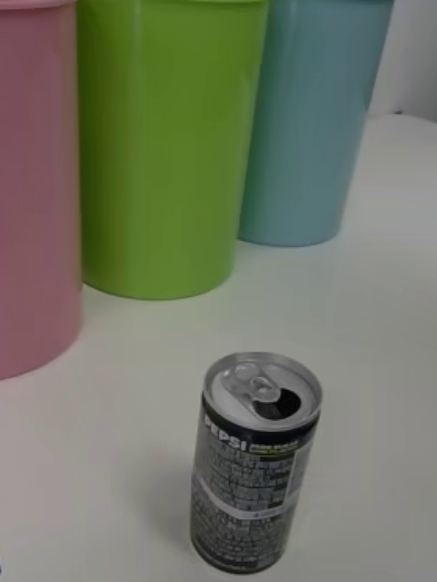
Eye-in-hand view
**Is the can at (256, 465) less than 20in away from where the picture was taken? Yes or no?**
Yes.

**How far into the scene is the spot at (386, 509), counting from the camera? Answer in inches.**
13.2in.

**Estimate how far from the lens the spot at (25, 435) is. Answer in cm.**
36.7cm.

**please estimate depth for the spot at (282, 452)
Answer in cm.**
25.0cm.

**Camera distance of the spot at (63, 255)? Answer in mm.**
407mm.

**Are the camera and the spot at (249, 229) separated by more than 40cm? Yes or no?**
Yes.

